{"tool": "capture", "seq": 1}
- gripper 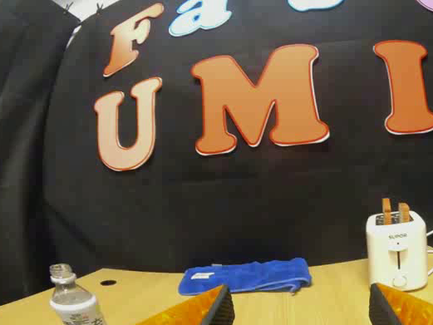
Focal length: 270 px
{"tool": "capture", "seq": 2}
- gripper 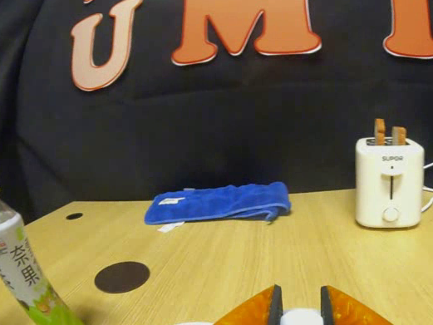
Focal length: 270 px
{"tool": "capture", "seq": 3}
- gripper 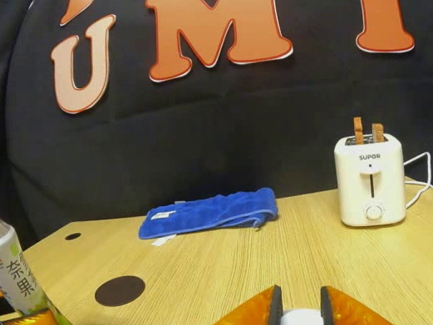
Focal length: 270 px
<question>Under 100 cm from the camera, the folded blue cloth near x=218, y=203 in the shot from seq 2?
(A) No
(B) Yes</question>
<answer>B</answer>
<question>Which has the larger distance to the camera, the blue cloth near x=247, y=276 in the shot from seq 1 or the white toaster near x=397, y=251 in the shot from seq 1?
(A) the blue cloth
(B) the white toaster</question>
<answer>A</answer>
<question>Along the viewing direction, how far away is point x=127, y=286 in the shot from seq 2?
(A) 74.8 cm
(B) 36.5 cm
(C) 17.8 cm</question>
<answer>B</answer>
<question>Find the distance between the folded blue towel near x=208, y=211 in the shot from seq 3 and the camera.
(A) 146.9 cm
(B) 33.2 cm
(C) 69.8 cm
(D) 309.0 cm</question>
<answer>C</answer>
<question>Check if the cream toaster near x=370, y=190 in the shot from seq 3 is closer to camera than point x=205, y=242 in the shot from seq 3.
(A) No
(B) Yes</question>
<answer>B</answer>
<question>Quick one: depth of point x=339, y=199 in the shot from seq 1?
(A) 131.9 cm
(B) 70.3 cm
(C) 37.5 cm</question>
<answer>B</answer>
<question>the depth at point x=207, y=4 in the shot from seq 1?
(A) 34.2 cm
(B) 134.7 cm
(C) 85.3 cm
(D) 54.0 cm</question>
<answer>C</answer>
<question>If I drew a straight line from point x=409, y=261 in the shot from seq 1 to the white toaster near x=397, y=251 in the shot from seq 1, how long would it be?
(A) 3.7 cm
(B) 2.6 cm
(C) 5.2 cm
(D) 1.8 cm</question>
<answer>A</answer>
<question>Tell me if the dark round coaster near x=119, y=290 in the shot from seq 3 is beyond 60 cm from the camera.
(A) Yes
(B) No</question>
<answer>B</answer>
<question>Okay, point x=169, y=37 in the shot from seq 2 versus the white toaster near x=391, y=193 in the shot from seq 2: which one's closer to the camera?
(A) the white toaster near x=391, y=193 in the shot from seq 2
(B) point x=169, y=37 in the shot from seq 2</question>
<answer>A</answer>
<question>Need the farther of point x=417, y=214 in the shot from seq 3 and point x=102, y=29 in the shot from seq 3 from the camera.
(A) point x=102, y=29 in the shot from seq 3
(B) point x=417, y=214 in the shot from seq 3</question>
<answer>A</answer>
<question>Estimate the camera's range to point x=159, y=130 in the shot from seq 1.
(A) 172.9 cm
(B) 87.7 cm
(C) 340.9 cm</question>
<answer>B</answer>
